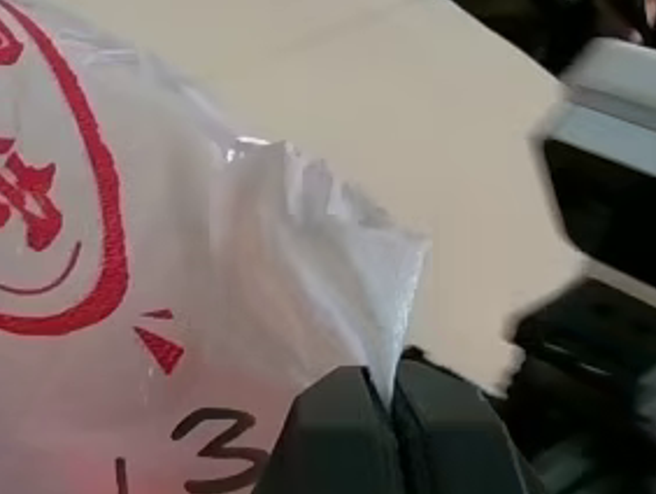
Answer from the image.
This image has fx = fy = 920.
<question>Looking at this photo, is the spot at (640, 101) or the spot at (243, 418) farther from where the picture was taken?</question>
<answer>spot at (640, 101)</answer>
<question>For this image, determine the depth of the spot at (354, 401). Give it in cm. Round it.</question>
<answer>8</answer>
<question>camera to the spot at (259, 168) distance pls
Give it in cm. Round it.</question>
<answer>12</answer>
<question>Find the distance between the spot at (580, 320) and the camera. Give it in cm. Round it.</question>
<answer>22</answer>
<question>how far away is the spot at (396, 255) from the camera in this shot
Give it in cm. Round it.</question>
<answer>11</answer>
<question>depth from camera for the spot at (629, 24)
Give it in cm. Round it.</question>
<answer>102</answer>
